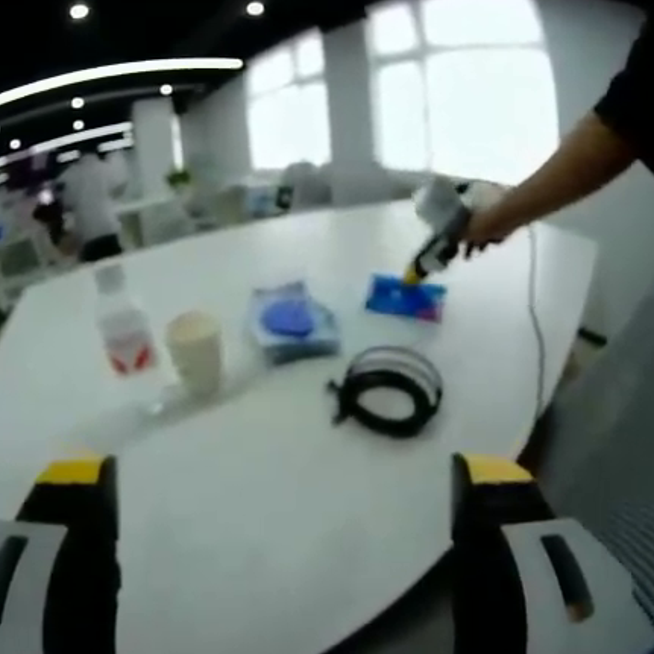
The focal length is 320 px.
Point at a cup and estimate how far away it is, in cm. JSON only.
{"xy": [191, 333], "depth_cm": 34.7}
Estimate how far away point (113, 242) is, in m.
2.45
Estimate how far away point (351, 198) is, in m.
1.77
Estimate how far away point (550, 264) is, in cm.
72.6
